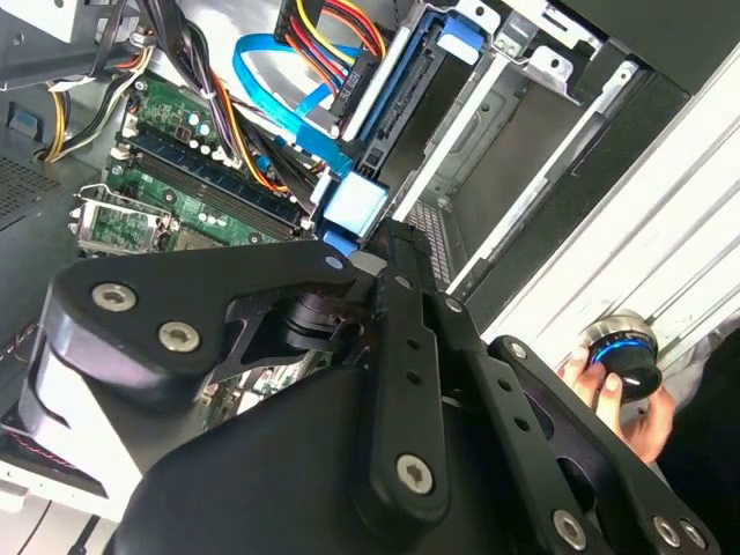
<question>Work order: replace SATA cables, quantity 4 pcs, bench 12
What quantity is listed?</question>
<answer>The listed quantity is 4 pcs.</answer>
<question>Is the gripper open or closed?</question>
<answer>Closed or nearly closed</answer>
<question>Estimate how far from the lens the blue connector located at (353,205) is. In m, please. Tell me briefly.</question>
<answer>Approximately 0.215 m.</answer>
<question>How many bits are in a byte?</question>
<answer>Eight bits</answer>
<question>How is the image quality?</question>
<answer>The image is brightly lit and fairly clear, with some washed-out white areas.</answer>
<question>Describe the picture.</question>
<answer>A black gripper reaches into an open computer case with a green circuit board and colourful cables, while a person's hand holds a round black knob with a blue light at the right.</answer>
